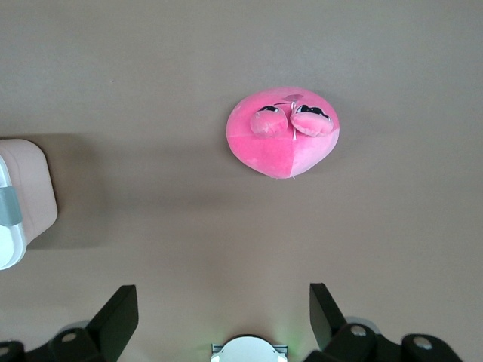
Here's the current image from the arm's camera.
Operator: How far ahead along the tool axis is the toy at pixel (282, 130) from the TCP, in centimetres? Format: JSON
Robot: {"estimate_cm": 23.4}
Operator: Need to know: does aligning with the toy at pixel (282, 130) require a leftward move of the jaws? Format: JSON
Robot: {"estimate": false}
